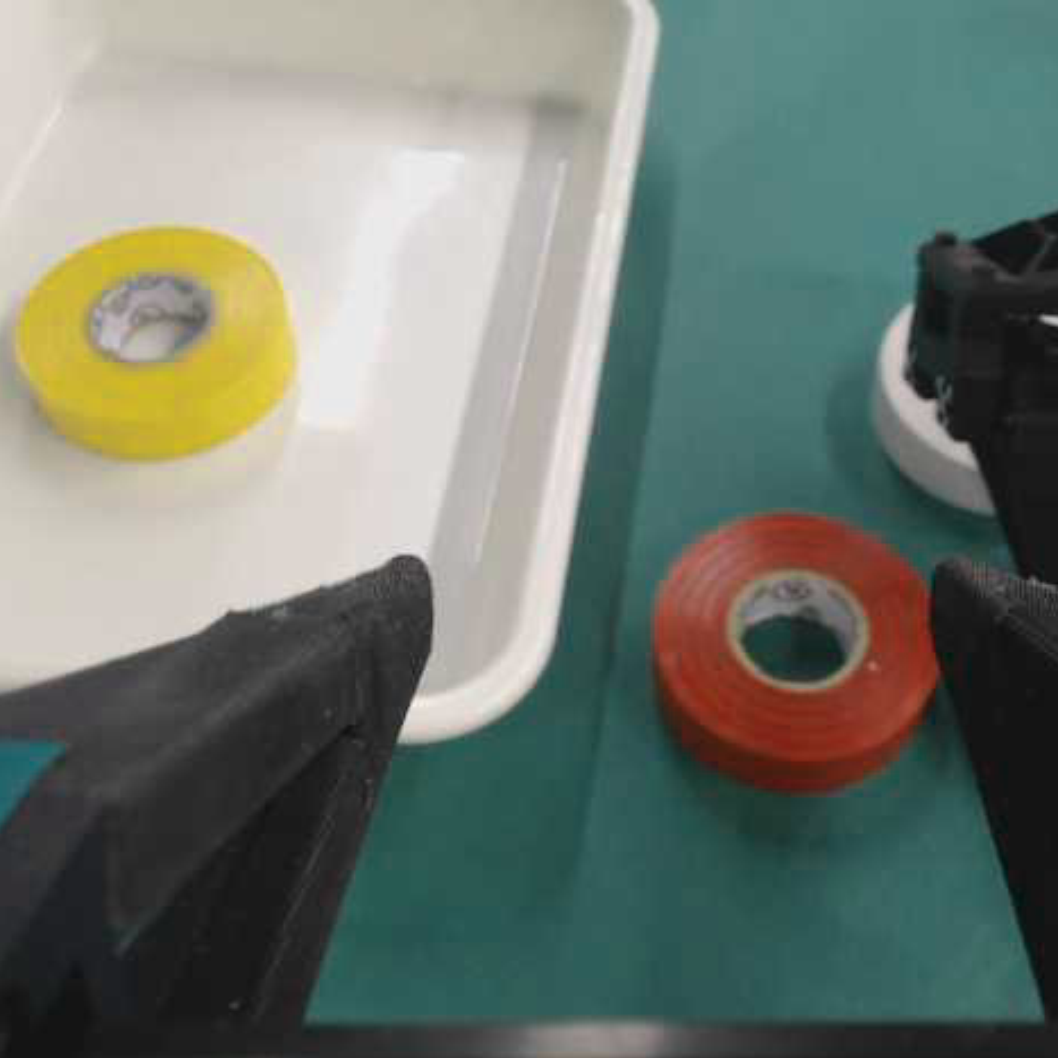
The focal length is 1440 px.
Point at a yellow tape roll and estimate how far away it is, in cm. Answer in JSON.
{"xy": [155, 338], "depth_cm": 42.5}
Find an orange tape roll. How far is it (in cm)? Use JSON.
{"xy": [775, 735], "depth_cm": 34.8}
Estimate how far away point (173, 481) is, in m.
0.403
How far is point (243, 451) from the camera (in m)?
0.410
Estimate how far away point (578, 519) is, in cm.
40.5
